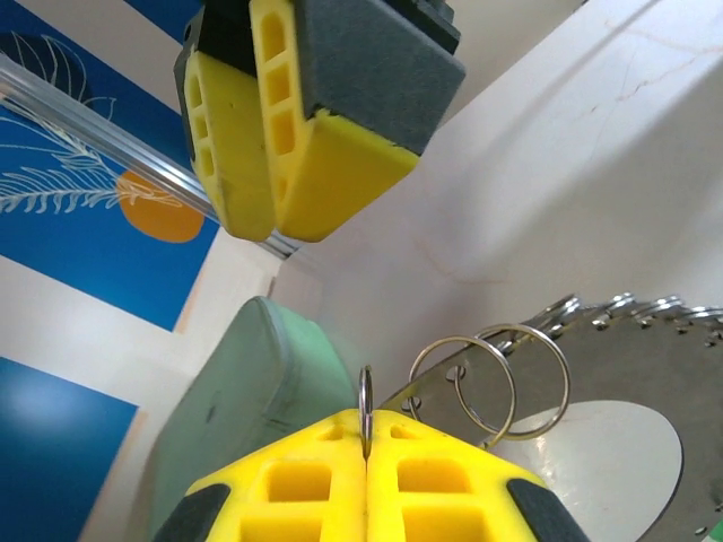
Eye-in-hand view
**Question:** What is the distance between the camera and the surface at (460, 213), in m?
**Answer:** 0.467

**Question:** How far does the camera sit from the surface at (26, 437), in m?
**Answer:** 0.529

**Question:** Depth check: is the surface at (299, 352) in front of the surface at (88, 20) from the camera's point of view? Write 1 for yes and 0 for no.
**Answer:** 1

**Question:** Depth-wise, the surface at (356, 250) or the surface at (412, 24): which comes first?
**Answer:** surface at (412, 24)

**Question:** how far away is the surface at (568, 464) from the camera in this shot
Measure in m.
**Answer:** 0.252

